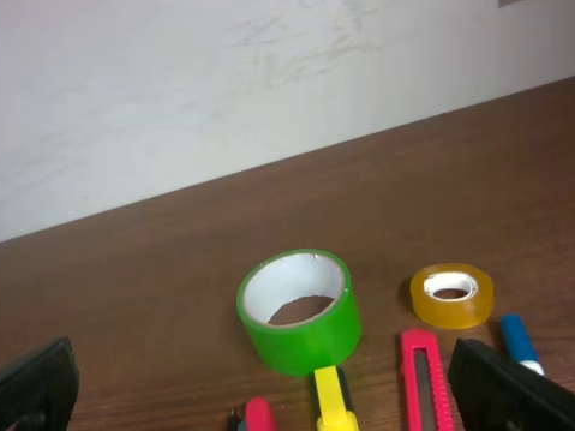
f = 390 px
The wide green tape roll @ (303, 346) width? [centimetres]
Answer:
8.1 centimetres.
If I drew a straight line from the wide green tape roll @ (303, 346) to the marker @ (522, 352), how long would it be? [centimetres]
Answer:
13.7 centimetres.
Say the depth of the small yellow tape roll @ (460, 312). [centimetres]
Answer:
27.6 centimetres.
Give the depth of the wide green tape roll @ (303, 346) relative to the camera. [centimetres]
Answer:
26.9 centimetres.
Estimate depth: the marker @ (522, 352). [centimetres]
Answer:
23.9 centimetres.
